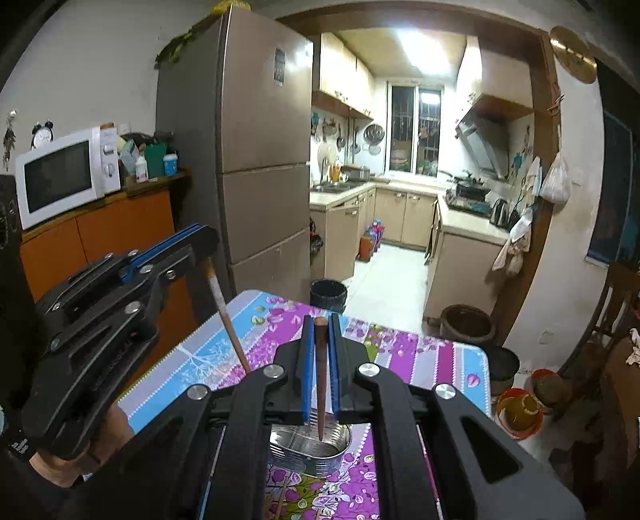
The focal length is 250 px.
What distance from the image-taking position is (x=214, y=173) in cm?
77.6

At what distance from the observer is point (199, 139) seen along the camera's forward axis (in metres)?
0.76

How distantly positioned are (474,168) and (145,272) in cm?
327.8

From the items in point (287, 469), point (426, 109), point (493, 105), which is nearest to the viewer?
point (287, 469)

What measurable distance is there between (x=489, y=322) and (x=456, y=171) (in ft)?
7.34

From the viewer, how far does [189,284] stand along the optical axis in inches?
42.41

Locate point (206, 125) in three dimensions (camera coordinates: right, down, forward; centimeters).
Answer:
(-41.9, -50.5, 71.7)

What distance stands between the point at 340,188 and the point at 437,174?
1.62 m

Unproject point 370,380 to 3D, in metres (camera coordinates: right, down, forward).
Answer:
(0.016, 0.038, 0.073)

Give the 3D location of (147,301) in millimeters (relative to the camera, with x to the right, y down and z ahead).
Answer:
(-66, 14, 76)

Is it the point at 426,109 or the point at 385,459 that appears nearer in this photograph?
the point at 385,459

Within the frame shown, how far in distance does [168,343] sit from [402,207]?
2755mm

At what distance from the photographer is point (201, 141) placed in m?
0.76

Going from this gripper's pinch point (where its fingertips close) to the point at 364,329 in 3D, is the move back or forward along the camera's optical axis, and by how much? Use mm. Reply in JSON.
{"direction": "forward", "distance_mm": 517}

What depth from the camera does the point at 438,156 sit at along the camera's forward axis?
9.427 ft

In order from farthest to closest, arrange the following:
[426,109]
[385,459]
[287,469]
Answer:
[426,109], [287,469], [385,459]

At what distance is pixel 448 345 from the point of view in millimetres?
572

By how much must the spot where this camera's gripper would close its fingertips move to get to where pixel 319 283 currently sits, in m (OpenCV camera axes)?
(-0.018, 0.103, 1.645)

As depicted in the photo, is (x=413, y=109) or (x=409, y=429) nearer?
(x=409, y=429)

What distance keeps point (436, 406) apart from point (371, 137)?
348.8 cm

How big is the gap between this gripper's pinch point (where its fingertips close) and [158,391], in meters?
0.53

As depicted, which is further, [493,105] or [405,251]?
[405,251]

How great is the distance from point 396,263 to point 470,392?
7.556 feet

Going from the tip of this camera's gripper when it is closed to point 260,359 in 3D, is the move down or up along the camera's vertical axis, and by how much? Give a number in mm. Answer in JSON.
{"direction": "down", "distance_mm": 188}

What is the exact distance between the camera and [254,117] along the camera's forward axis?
0.78m

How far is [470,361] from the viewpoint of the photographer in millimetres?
513

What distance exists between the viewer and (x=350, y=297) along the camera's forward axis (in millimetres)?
2061
